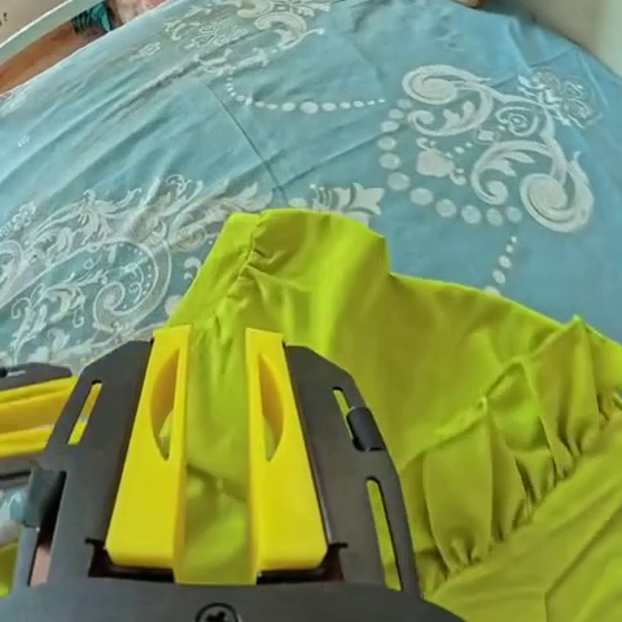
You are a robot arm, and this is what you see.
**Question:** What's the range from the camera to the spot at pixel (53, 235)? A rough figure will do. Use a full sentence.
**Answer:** Looking through the camera, the spot at pixel (53, 235) is about 368 mm away.

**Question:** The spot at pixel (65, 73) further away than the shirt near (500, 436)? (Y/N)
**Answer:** Y

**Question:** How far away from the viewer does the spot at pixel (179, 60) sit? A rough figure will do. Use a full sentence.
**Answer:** Measured from the camera, the spot at pixel (179, 60) is 495 mm away.

